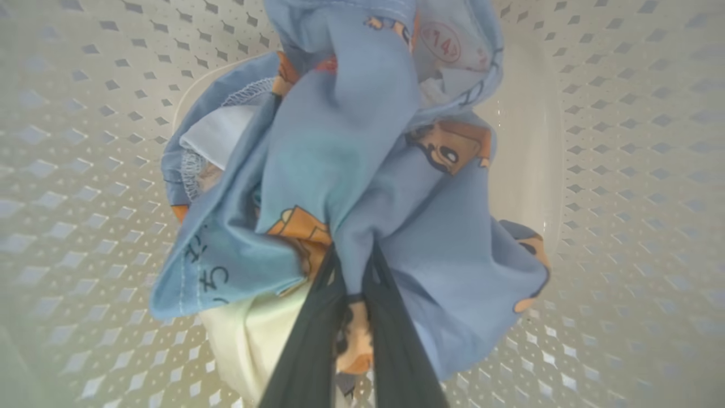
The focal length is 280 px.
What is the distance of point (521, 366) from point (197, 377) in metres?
0.213

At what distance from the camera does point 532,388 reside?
0.196 meters

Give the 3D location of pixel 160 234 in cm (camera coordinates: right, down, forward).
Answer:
(-10.9, 2.0, 14.7)

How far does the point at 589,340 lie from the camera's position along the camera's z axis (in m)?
0.185

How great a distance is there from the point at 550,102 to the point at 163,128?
21.5 cm

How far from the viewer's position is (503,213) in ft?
0.563

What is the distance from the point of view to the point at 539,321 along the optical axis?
0.194 m

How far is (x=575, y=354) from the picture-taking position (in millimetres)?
190

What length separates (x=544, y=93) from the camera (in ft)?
0.499

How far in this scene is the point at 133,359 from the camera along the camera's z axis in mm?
123

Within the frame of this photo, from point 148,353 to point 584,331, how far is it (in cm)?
26.4

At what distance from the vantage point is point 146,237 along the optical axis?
14.1cm

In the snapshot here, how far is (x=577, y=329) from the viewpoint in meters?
0.187

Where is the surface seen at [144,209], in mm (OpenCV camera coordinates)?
(-112, 6, 140)

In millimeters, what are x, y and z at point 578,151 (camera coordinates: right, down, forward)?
(123, -27, 154)
